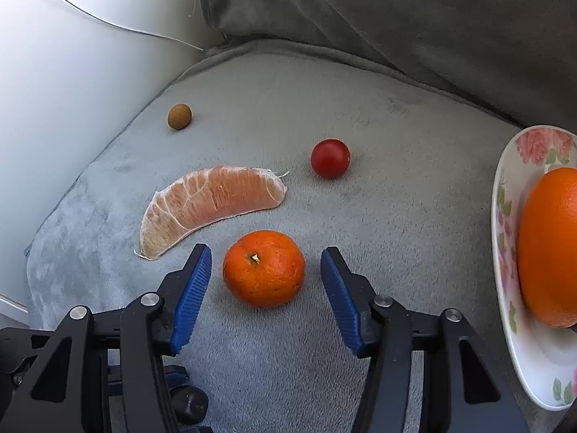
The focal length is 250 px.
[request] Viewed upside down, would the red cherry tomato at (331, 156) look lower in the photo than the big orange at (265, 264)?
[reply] Yes
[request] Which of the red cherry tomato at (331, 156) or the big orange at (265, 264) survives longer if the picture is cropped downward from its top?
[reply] The big orange
